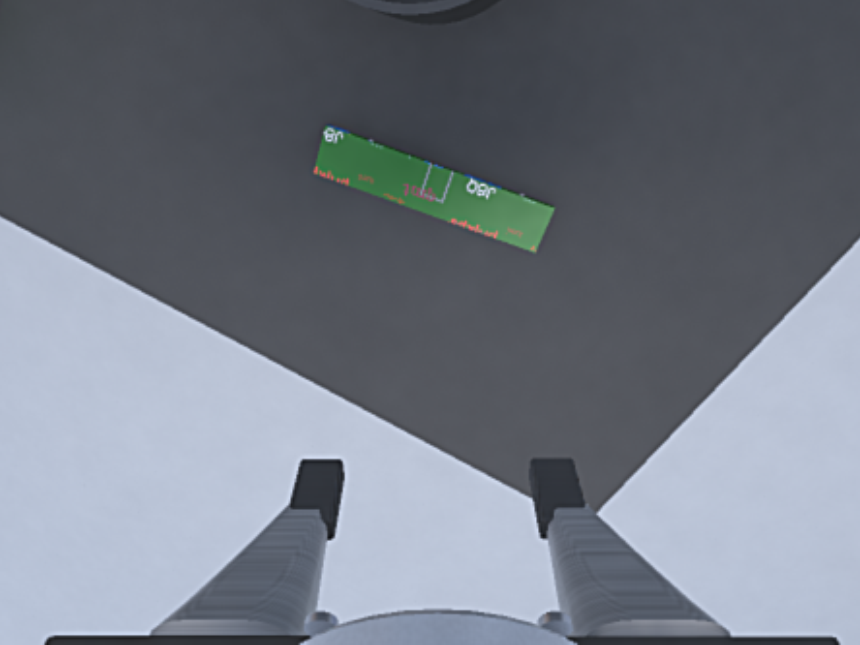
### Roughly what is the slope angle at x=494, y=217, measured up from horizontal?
0°

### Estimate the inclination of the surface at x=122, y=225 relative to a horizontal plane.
0°

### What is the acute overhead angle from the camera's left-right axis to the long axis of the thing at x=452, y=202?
19°

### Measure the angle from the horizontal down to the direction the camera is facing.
64°

